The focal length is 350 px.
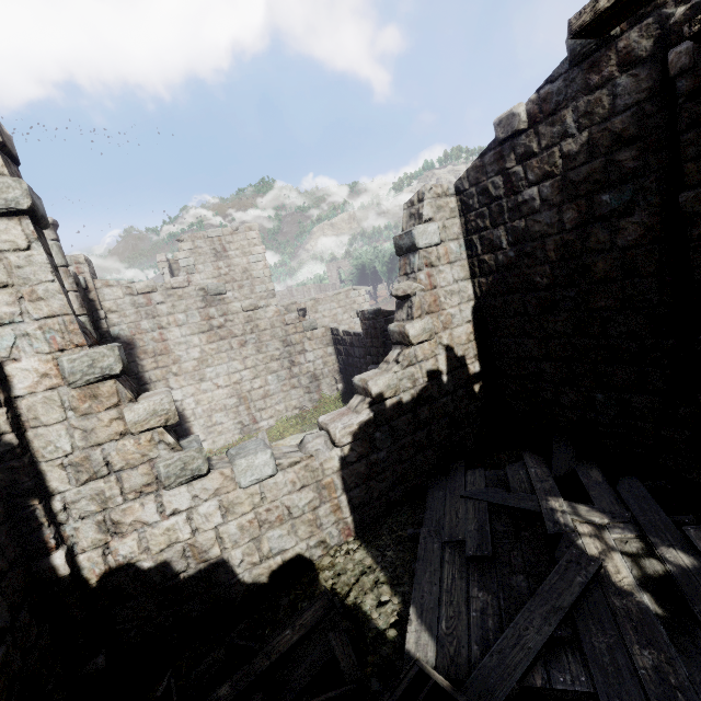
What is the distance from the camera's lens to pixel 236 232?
19094mm

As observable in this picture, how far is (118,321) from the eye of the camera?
42.4ft

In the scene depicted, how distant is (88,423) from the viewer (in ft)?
16.5

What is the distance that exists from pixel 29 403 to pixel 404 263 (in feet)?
22.9

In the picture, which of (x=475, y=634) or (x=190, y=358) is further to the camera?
(x=190, y=358)

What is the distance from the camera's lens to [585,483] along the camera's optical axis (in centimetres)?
606

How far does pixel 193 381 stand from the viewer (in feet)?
46.0

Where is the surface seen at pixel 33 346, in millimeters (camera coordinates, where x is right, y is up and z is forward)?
(-4297, 52, 4750)

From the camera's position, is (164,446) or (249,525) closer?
(164,446)

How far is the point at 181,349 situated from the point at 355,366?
23.2 feet

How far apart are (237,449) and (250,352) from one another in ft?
29.6

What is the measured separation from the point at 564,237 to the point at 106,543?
28.9ft

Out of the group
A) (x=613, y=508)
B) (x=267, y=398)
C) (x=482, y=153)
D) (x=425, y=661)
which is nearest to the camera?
(x=425, y=661)

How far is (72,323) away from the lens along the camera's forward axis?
194 inches

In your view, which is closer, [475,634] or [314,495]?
[475,634]

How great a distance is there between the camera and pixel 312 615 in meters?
4.93

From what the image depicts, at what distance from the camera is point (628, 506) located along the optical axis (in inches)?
210

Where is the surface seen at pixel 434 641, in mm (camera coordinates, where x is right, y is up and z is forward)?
(1029, -3572, 4305)

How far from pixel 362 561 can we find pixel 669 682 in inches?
161

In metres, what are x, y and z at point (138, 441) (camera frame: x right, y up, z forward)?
(-3.19, -1.38, 5.28)

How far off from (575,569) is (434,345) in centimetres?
449

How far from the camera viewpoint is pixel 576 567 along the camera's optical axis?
449cm

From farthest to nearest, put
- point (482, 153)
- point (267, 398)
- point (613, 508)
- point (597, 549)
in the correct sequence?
point (267, 398) > point (482, 153) > point (613, 508) > point (597, 549)
